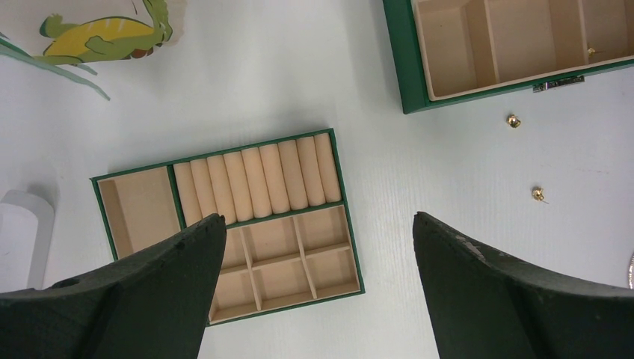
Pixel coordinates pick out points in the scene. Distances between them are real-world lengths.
| point-to-point distance pixel (590, 211)–pixel (195, 81) | 0.409 metres. |
| the divider tray at (142, 205) range from camera | 0.301 metres. |
| gold stud pixel | (513, 119) |
